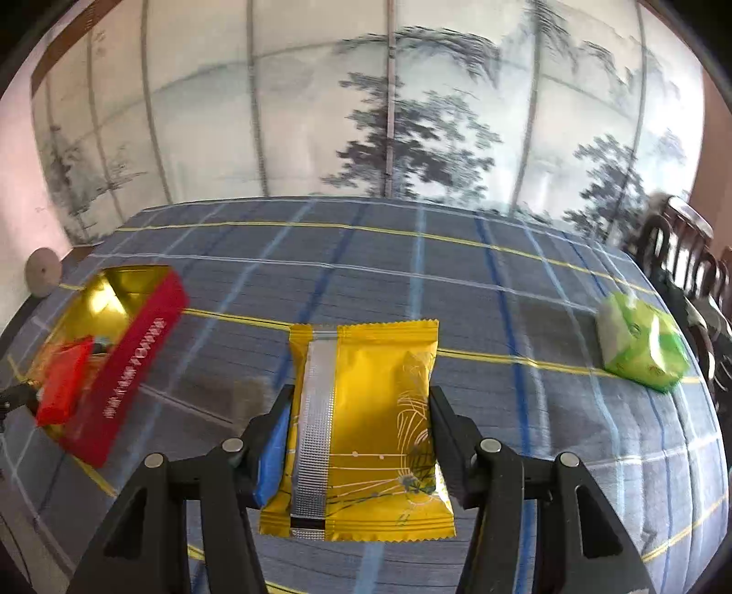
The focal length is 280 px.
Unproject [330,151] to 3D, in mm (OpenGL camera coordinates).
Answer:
(-104, 566, -848)

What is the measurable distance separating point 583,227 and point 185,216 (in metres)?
1.358

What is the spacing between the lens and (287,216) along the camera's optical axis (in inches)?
17.76

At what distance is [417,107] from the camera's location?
686 millimetres

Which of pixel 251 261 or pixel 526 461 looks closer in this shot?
pixel 526 461

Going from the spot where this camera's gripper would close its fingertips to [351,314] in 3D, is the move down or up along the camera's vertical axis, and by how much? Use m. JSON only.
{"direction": "up", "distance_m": 0.038}

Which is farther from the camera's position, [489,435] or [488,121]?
[488,121]

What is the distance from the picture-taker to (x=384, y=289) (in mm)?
308

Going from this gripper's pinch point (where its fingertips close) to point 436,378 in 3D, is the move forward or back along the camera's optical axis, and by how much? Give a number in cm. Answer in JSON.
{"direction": "forward", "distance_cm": 9.6}

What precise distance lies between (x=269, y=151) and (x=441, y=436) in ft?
3.578

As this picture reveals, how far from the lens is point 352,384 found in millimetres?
106

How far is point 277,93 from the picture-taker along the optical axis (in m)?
0.711

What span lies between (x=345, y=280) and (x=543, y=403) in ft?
0.798

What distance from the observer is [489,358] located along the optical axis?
238 millimetres

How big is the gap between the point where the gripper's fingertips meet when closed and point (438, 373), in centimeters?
11.9

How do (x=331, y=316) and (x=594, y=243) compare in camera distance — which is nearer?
(x=331, y=316)

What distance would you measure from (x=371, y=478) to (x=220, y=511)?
2.01 inches

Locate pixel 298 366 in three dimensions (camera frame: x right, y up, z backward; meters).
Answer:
(-0.026, -0.021, -0.114)

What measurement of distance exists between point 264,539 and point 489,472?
0.155 meters

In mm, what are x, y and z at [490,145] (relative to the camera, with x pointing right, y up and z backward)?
(441, 581, -752)

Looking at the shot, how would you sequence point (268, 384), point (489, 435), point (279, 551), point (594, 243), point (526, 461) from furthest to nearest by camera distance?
point (594, 243) → point (268, 384) → point (489, 435) → point (279, 551) → point (526, 461)

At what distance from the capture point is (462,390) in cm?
21.6

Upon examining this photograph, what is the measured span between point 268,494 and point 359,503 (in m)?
0.029

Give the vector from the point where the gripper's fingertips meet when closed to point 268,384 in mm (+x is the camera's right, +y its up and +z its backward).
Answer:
(-77, -20, -91)

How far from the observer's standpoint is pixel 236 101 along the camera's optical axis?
72.6cm

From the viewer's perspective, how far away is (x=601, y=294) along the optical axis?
1.031 feet

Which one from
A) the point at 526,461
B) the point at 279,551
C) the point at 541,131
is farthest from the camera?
the point at 541,131
